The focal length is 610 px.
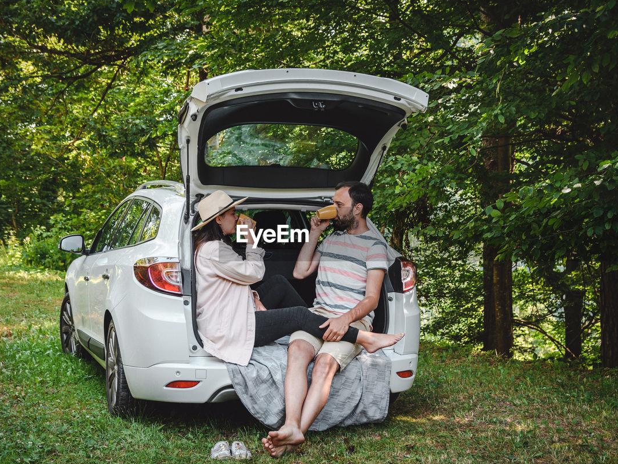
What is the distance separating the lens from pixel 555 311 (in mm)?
10906

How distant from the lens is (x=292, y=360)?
12.5 feet

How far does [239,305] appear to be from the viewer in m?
4.00

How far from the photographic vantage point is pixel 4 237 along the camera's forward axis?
71.8 feet

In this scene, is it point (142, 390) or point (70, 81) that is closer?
point (142, 390)

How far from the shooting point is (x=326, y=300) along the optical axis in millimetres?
4290

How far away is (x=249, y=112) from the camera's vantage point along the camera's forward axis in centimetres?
403

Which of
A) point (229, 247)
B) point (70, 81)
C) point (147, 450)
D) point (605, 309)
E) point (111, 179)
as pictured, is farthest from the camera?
point (111, 179)

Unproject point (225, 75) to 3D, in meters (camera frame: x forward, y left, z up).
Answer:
(3.56, 0.48, 0.91)

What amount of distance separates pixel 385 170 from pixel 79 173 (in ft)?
33.7

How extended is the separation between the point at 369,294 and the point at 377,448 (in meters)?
1.01

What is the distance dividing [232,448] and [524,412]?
2.23m

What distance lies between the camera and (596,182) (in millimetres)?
4224

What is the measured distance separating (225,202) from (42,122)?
10.9m

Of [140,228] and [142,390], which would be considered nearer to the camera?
[142,390]

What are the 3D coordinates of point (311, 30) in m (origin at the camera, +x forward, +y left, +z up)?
(8.10, -0.04, 2.66)

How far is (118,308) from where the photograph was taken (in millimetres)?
3944

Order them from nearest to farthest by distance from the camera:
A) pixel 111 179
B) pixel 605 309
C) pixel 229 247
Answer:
pixel 229 247, pixel 605 309, pixel 111 179

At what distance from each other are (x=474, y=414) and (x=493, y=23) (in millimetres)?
4683

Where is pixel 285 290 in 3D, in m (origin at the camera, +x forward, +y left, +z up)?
(4.55, 0.17, -0.43)

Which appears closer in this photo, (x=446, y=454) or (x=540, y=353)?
(x=446, y=454)

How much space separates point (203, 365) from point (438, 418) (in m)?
1.75

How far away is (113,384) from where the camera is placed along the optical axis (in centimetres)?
418
